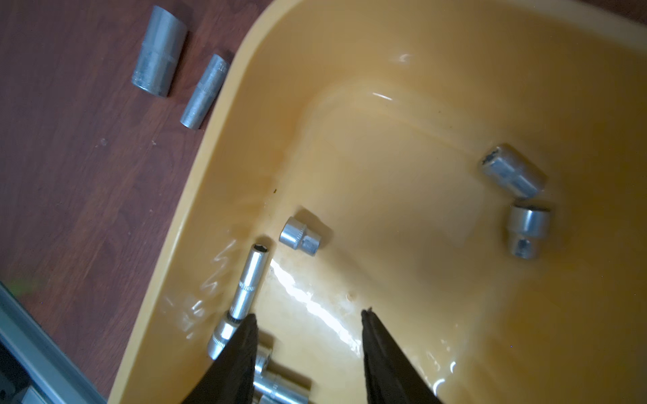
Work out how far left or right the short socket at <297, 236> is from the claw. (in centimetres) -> 1.1 cm left
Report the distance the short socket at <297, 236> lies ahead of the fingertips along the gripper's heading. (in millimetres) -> roughly 43 mm
